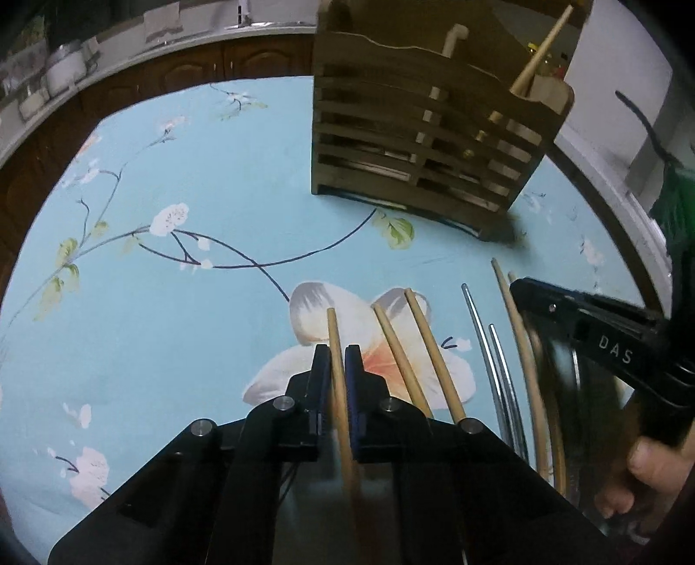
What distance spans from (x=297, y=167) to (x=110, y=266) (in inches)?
6.43

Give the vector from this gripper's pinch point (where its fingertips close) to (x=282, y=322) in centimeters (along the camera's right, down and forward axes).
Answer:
(-2.7, -1.6, 0.4)

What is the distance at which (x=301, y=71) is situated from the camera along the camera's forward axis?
2.737 feet

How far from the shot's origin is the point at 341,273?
15.4 centimetres

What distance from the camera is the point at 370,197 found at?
18.5 cm

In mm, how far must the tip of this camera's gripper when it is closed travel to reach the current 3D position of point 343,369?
12

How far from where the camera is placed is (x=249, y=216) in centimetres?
17.0

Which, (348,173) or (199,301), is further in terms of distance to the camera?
(348,173)

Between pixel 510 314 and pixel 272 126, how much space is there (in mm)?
276

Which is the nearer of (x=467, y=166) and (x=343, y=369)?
(x=343, y=369)

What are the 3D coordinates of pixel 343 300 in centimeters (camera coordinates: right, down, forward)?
(0.5, 0.8, 14.6)

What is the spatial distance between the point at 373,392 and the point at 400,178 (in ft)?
0.44

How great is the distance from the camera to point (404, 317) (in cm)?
14.3

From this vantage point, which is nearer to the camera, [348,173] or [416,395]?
[416,395]

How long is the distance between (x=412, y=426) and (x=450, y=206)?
15.3 cm

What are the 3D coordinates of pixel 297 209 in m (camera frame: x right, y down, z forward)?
(-0.026, -0.052, 0.178)

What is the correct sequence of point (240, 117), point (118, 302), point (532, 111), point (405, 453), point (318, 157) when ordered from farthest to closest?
point (240, 117)
point (318, 157)
point (118, 302)
point (532, 111)
point (405, 453)

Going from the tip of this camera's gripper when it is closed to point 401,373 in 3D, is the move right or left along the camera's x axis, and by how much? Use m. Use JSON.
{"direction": "right", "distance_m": 0.034}

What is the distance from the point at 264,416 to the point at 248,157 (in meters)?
0.21

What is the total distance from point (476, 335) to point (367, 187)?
12.1 cm

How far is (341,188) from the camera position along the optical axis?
184 millimetres

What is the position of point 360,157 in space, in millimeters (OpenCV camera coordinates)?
(17, -81, 157)

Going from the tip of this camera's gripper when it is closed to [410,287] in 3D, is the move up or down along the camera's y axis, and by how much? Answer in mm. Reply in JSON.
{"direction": "up", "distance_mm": 34}

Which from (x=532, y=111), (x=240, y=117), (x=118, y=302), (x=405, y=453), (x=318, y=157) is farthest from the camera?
(x=240, y=117)

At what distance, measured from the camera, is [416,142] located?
0.14 metres

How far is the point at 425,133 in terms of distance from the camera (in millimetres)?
131

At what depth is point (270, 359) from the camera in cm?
12.4
